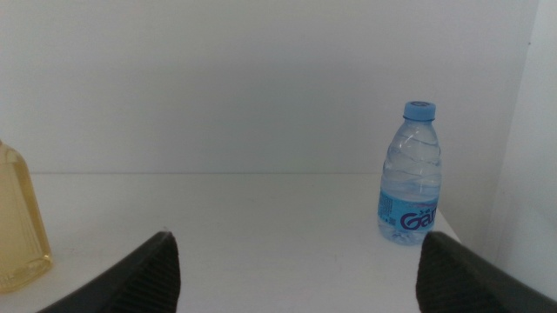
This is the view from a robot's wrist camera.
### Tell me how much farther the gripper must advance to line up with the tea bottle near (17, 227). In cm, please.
23.9 centimetres

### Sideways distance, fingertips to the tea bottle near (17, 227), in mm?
Left: 264 millimetres

